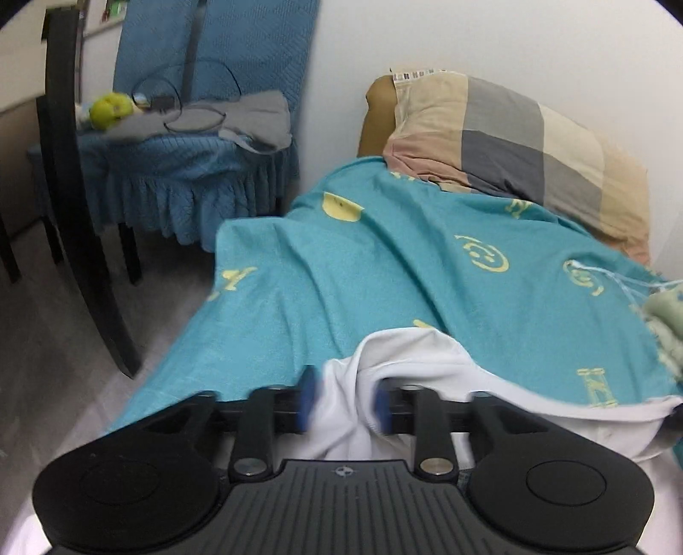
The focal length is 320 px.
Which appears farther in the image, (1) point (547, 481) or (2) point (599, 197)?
(2) point (599, 197)

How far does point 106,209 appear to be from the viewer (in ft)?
1.819

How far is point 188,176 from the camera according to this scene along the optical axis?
0.491 metres

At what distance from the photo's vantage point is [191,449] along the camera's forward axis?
0.201ft

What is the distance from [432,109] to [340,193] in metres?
0.345

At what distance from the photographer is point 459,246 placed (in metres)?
0.253

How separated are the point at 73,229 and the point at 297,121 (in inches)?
25.96

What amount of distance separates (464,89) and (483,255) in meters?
0.431

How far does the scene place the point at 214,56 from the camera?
0.632 metres

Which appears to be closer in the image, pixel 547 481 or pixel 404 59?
pixel 547 481

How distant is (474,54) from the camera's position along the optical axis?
22.18 inches

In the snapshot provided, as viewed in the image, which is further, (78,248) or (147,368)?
(147,368)

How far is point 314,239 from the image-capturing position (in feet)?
0.737

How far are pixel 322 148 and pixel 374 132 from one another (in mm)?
253

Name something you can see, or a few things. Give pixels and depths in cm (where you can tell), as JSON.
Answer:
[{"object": "blue-covered chair", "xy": [192, 162], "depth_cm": 46.8}, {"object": "teal bed sheet", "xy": [384, 264], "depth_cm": 22.2}, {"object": "white garment", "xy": [409, 362], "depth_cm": 12.4}, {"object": "dark table leg", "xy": [81, 205]}, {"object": "checked pillow", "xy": [512, 141], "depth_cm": 43.9}]

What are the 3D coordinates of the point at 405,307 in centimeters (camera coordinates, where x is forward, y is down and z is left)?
(19.4, 0.5, -3.8)

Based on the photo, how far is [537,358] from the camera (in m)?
0.180

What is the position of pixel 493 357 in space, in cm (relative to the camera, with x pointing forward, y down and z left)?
(17.2, 3.4, -8.8)
